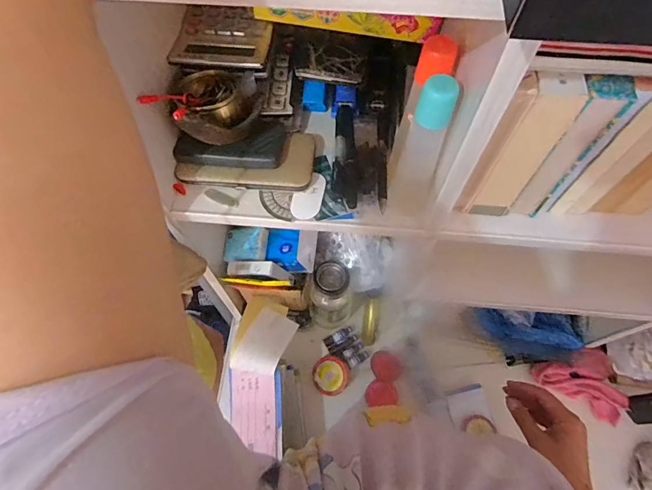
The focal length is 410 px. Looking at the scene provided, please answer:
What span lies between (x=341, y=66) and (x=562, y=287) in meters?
0.491

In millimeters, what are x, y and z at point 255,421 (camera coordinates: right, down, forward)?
(-114, 288, 664)

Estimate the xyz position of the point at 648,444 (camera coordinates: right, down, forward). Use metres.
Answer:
(0.578, 0.357, 0.726)

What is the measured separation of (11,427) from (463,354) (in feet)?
2.656

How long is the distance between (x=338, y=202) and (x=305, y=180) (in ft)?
0.147

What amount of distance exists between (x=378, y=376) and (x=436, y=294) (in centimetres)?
20.7

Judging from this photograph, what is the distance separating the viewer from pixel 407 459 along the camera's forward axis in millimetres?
262

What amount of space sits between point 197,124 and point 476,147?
255 millimetres

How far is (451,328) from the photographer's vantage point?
81.4 centimetres

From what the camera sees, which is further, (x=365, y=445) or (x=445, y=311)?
(x=445, y=311)

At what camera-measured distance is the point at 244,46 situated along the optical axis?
0.435m

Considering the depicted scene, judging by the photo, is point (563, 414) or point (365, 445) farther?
point (563, 414)

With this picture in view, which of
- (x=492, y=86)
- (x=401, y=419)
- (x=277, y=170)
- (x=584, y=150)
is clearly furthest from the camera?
(x=277, y=170)

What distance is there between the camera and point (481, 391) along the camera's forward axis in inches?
30.84

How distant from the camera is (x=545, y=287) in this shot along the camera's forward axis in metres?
0.663

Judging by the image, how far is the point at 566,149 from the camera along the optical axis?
35.1 centimetres

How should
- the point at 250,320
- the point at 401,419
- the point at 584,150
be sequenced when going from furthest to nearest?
the point at 250,320 → the point at 584,150 → the point at 401,419

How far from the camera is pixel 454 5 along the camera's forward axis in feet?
0.720

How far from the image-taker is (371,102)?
498mm

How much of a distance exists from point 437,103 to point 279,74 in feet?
0.796

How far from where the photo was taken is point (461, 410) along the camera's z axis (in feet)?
2.518

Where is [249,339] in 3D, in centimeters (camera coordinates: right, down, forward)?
(-13.3, 16.4, 70.4)

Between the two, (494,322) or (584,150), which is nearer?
(584,150)
